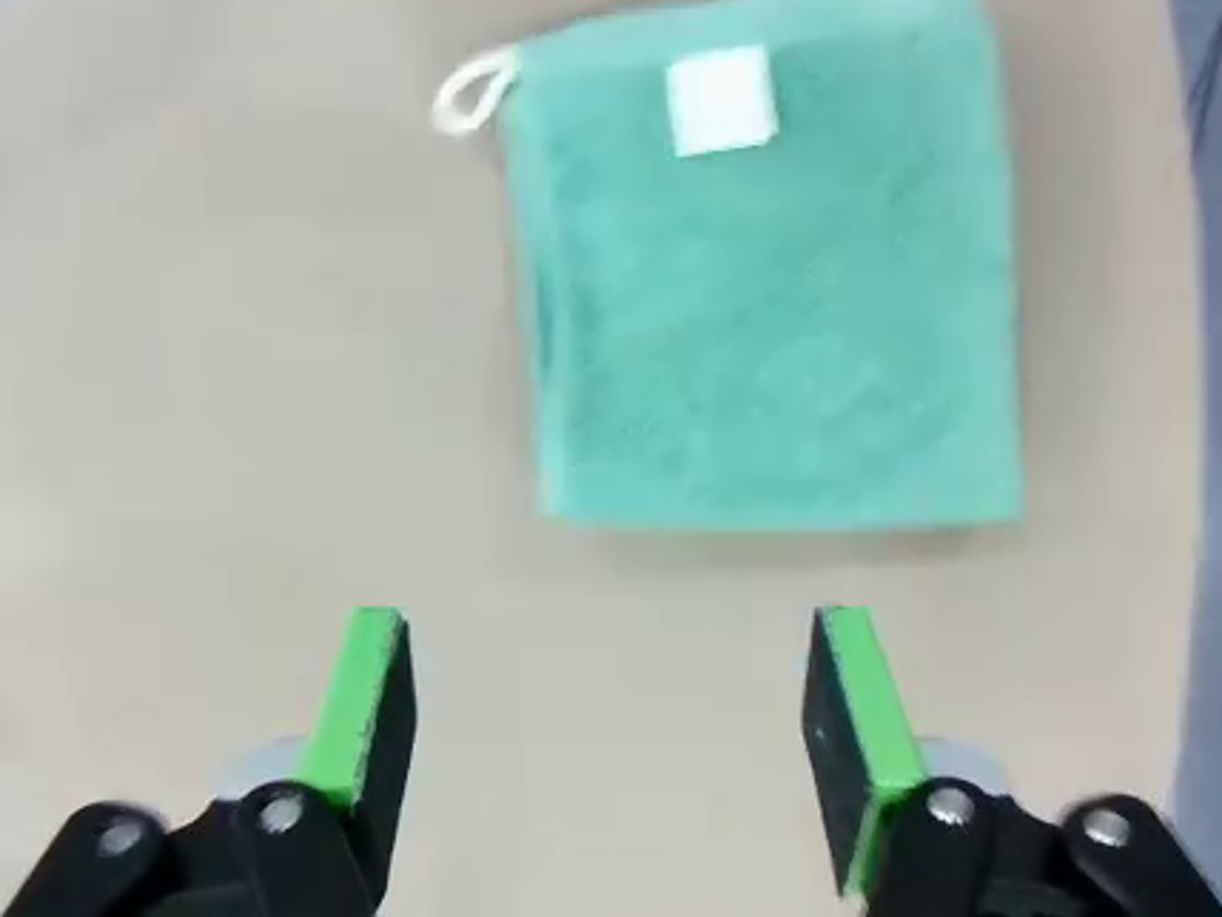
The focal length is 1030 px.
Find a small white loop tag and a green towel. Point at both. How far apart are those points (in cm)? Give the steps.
Small white loop tag: at (497, 66), depth: about 36.3 cm
Green towel: at (776, 323), depth: about 33.3 cm
Offset in the image plane: about 13.5 cm
Depth offset = 36.3 - 33.3 = 3.0 cm
Distance = sqrt(offset in the image plane^2 + depth offset^2) = sqrt(13.5^2 + 3.0^2) = 13.8 cm
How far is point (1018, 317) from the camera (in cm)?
34.4
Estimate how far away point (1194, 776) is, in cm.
119.7
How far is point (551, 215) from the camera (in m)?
0.349
